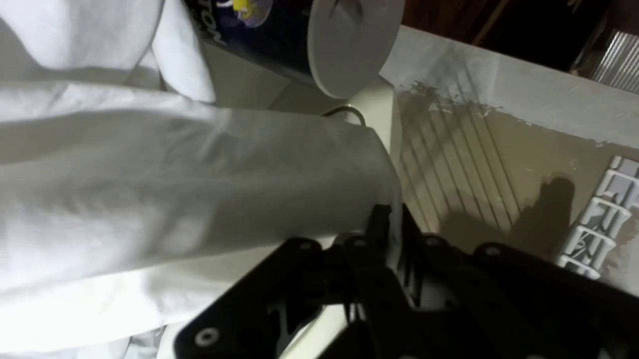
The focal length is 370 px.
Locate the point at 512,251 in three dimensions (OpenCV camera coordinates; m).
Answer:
(0.063, 0.023, 0.121)

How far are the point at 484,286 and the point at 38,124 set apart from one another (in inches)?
7.14

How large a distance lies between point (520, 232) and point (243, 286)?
571 millimetres

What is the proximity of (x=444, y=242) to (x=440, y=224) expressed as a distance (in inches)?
20.05

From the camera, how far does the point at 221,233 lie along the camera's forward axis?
0.524 feet

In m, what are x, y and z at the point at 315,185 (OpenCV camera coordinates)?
(-0.003, 0.002, 0.164)

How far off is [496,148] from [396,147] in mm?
308

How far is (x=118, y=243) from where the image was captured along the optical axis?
15.6cm

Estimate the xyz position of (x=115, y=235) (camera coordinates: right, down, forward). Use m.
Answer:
(-0.088, 0.023, 0.156)

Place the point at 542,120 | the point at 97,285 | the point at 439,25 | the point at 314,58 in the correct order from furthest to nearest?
the point at 439,25 > the point at 542,120 > the point at 314,58 > the point at 97,285

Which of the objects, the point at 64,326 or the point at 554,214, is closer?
the point at 64,326

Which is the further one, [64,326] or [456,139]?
[456,139]

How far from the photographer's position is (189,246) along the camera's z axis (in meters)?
0.16

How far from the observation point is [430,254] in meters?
0.12

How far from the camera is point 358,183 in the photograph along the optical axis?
166mm

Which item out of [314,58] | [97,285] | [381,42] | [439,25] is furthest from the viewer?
[439,25]

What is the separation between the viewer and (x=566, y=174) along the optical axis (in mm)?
579

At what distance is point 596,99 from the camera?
60.9cm

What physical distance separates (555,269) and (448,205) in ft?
1.73

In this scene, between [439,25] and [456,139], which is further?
[439,25]

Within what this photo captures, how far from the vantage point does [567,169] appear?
1.908 ft

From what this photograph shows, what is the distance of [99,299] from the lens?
0.16m
